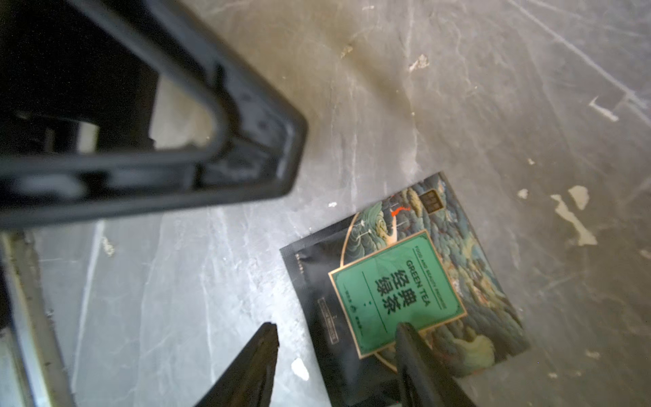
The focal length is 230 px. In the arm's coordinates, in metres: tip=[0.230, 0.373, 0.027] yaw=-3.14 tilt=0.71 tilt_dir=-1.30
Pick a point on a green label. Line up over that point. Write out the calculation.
Green label: at (394, 287)
Where the gripper would land: (342, 322)
Error right in the picture ≈ 0.026 m
Error up in the picture ≈ 0.017 m
Picture right, in the arm's axes = (cos(yaw), sin(yaw)) = (cos(-3.14), sin(-3.14)) = (-1.000, -0.002)
Picture up, in the arm's axes = (-sin(yaw), cos(yaw)) = (0.002, -1.000)
Move = error right * picture right + error up * picture up = 0.026 * (-1.000, -0.002) + 0.017 * (0.002, -1.000) = (-0.026, -0.017) m
Target = tip + move = (0.230, 0.373) + (-0.026, -0.017) = (0.204, 0.356) m
Length of the move = sqrt((-0.026)^2 + (-0.017)^2) = 0.031 m
Lined up already (within 0.02 m)? 0.031 >= 0.02, so no
